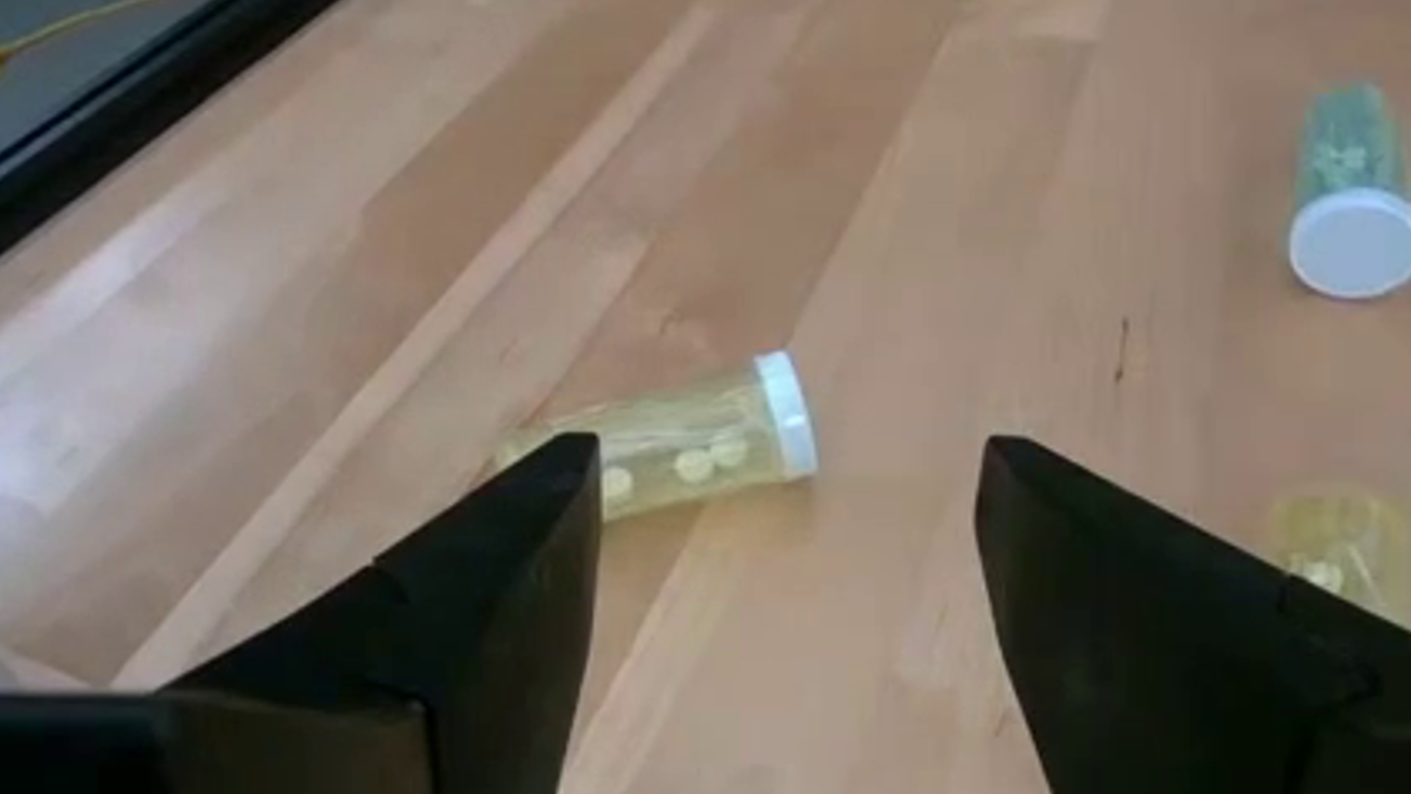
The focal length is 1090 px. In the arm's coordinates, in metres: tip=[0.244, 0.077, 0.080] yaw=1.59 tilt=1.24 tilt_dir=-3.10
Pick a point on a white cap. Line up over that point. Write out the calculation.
White cap: at (1362, 239)
Going straight down, the gripper lands: below the image
Error right in the image ~ 0.140 m
Error up in the image ~ 0.131 m
Image right, in the arm's axes = (cos(yaw), sin(yaw)) = (cos(1.59), sin(1.59)) = (-0.019, 1.000)
Image up, in the arm's axes = (-sin(yaw), cos(yaw)) = (-1.000, -0.019)
Move = error right * image right + error up * image up = 0.140 * (-0.019, 1.000) + 0.131 * (-1.000, -0.019) = (-0.134, 0.138) m
New position = tip + move = (0.244, 0.077) + (-0.134, 0.138) = (0.110, 0.215) m
Length of the move = sqrt((-0.134)**2 + 0.138**2) = 0.192 m
Lined up before the move (within 0.02 m)? 0.192 >= 0.02, so no
